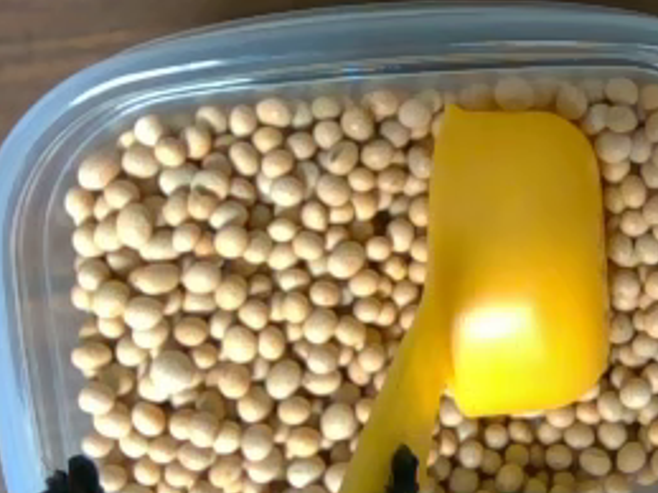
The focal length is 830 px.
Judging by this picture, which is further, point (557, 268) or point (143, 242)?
point (143, 242)

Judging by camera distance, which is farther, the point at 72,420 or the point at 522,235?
the point at 72,420

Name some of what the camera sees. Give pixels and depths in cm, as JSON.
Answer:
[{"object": "yellow scoop", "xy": [517, 263], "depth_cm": 14.6}, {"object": "tan beans", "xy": [237, 288], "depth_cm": 17.0}]

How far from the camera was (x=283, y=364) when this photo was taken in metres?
0.173

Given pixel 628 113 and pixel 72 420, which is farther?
pixel 72 420

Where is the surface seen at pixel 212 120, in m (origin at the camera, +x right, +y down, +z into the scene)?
(-0.022, -0.025, 0.169)

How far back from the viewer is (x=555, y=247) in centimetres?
14.6

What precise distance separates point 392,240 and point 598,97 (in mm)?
50

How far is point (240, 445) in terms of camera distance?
17.5 cm

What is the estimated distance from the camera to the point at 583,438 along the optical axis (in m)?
0.171

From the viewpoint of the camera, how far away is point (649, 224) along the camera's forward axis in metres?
0.160

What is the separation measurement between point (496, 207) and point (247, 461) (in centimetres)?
7.4

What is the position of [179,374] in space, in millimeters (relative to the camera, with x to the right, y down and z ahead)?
(-28, 25, 173)

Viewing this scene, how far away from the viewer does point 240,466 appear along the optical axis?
0.577 feet

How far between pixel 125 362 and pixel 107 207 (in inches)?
1.21

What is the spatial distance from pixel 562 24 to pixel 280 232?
68 mm

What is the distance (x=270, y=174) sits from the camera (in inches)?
6.70

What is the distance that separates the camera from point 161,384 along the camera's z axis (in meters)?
0.173
